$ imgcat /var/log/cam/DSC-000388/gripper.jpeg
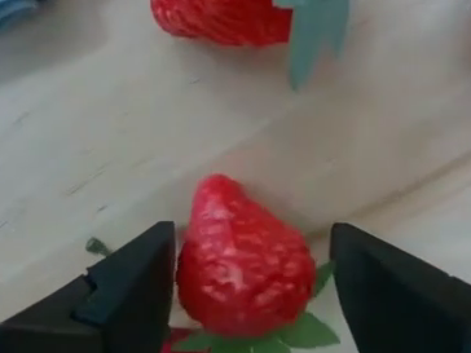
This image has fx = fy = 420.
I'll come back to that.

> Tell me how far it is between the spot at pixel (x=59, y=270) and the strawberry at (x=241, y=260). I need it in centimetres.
6.1
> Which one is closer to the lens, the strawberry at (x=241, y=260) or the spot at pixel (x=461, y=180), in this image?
strawberry at (x=241, y=260)
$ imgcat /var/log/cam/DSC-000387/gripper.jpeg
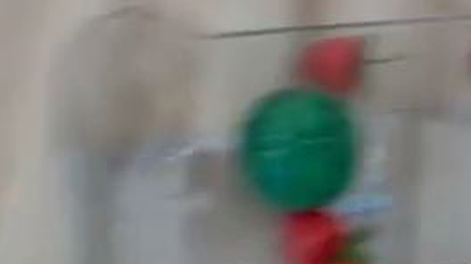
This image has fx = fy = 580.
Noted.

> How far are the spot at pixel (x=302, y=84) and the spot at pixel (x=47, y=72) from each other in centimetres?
14.1
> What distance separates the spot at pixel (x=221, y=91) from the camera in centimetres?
32.9
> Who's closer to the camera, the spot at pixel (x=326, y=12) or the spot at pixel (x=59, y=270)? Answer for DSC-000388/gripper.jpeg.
spot at pixel (x=326, y=12)
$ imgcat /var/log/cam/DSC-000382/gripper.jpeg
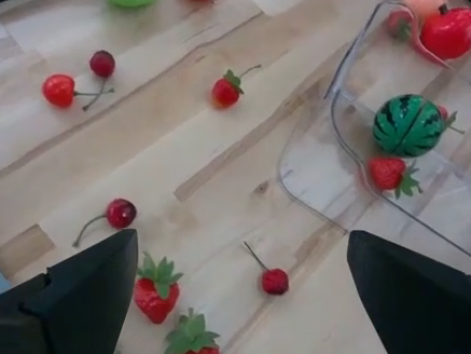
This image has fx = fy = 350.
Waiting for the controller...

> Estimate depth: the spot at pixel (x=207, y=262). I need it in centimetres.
28.1
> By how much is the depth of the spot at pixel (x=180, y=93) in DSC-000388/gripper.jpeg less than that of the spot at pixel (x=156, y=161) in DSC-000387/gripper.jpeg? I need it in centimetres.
21.2
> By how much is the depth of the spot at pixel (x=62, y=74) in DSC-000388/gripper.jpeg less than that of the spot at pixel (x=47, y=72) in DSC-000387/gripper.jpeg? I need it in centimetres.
22.3
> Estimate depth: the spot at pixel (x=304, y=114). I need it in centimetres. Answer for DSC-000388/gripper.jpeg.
10.0
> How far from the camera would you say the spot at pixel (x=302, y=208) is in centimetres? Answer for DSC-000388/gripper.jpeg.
10.8
